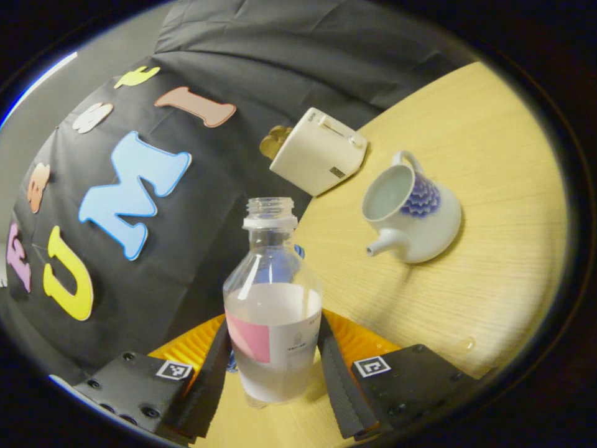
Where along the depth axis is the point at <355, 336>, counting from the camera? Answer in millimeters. Somewhere near 97 millimeters.
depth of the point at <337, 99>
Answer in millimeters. Depth: 599 millimeters.
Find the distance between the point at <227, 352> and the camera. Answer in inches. 3.8 inches from the camera.
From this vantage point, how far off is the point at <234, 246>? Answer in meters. About 0.517 meters from the camera.
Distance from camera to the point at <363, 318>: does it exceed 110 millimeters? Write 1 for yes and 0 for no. 1
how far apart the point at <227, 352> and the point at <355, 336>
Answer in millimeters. Looks like 81 millimeters.
